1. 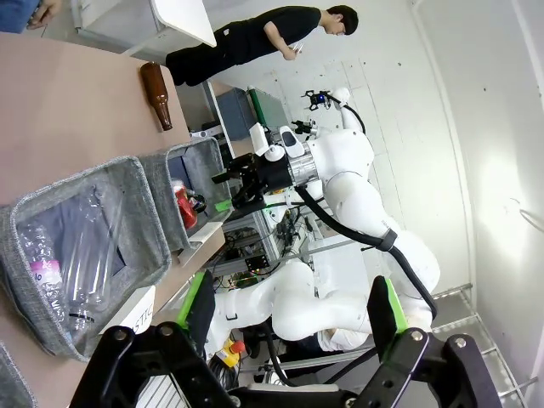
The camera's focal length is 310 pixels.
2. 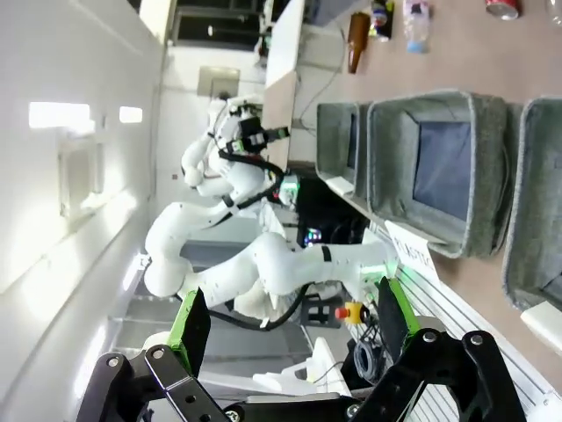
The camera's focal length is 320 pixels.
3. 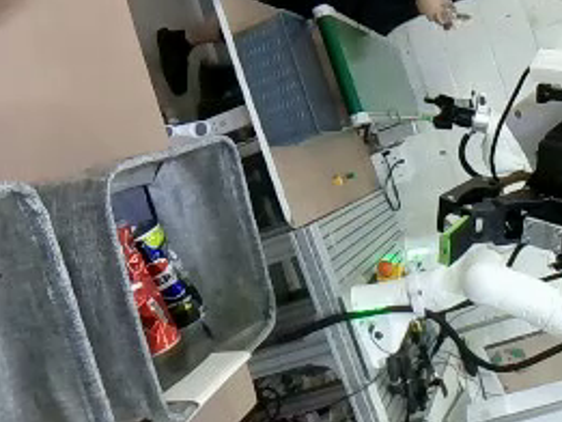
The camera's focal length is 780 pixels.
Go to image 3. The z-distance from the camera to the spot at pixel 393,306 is 197cm.
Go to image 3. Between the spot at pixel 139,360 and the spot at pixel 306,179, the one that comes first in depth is the spot at pixel 139,360.
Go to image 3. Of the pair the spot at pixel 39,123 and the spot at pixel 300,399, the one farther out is the spot at pixel 300,399.
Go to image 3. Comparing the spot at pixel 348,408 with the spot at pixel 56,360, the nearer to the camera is the spot at pixel 56,360.
